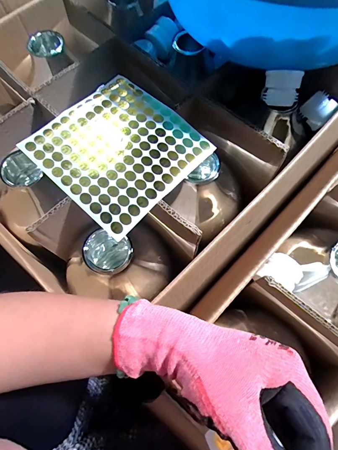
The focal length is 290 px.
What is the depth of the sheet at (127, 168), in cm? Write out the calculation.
Edges: (69, 107), (162, 199)
True size ≈ 15.4 cm
Size in the image = √((162 - 69)² + (199 - 107)²) = 131 px
Distance from the camera = focal length · true size / size in the image = 290 · 15.4 / 131 = 34.1 cm
